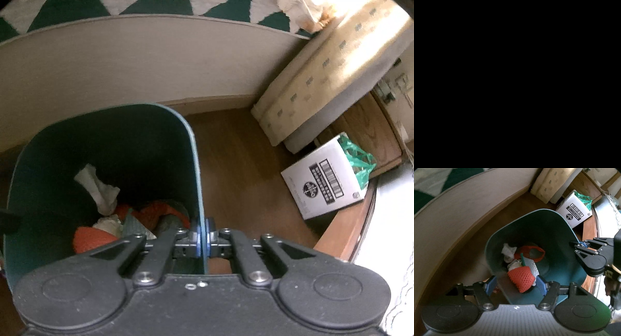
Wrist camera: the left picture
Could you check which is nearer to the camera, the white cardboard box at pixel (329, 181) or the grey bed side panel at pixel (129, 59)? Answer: The grey bed side panel.
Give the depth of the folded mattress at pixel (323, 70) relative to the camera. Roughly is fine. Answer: Around 16 in.
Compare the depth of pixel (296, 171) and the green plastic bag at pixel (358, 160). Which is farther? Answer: Pixel (296, 171).
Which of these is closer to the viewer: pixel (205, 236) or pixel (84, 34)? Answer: Pixel (205, 236).
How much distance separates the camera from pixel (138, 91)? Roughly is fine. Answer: Around 16 in.
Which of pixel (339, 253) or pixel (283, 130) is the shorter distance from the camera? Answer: Pixel (339, 253).
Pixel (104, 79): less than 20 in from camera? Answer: Yes.
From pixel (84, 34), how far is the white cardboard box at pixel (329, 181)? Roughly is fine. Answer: Around 28 in.
